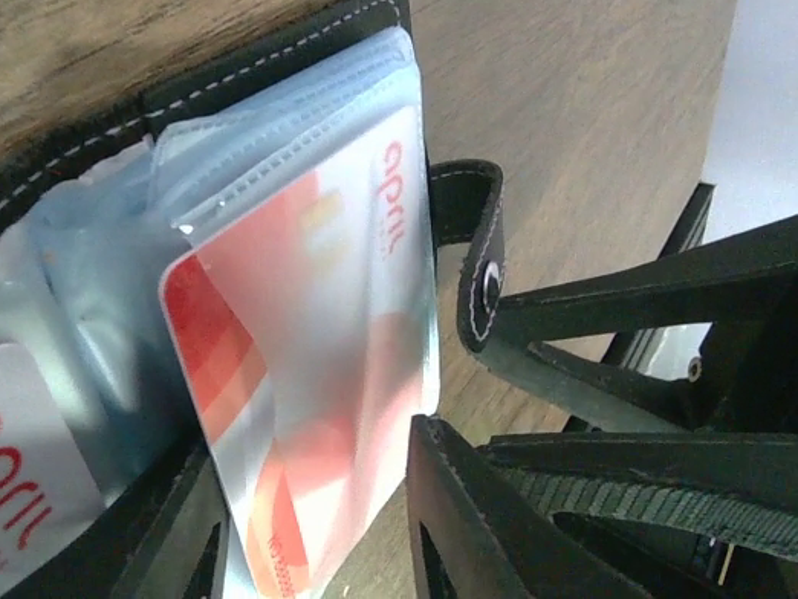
does the card located at (309, 326) fall within 4 centimetres of gripper tips
Return a boolean.
Answer: True
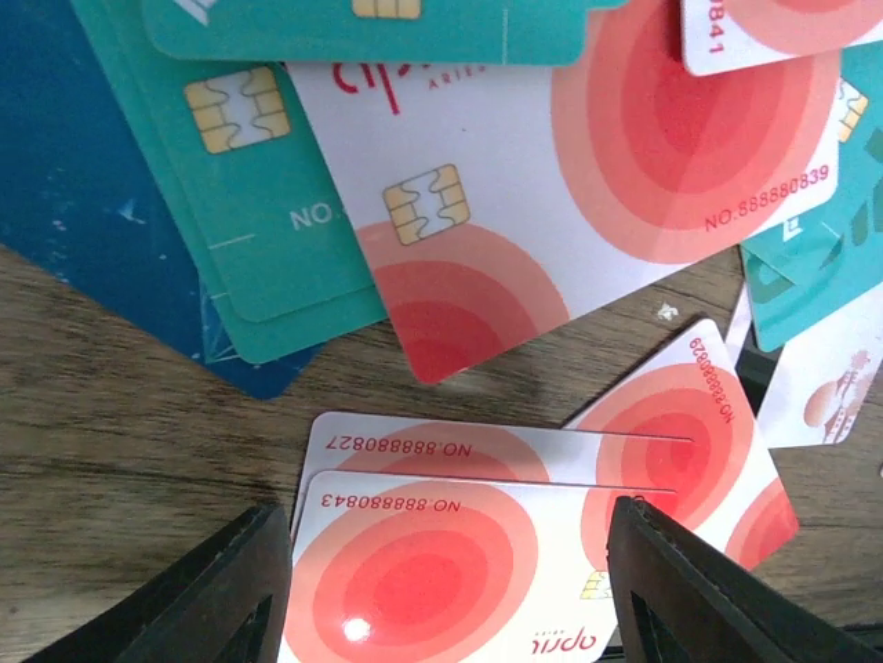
does the red circle located at (455, 580) fall within 5 centimetres of gripper tips
Return a boolean.
Answer: True
